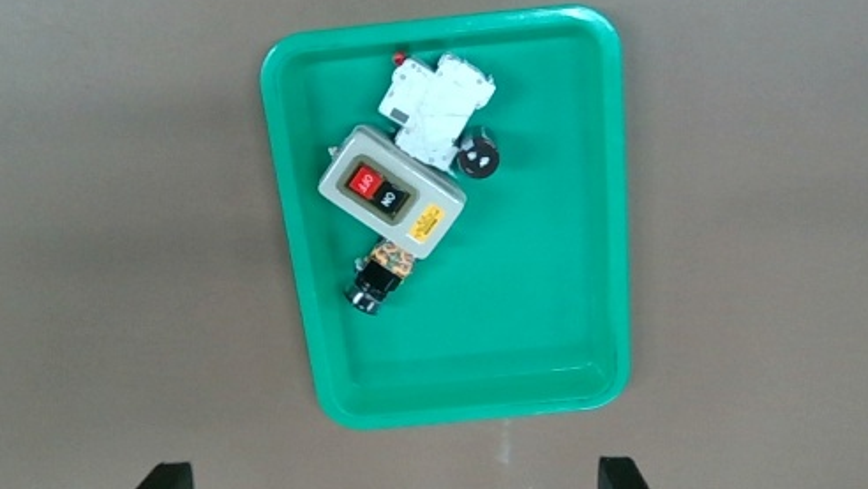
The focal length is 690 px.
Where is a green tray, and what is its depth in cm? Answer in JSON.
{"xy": [510, 322], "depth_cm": 58.6}
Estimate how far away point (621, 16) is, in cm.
51.1
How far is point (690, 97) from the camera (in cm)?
53.0
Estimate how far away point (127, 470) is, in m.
0.635
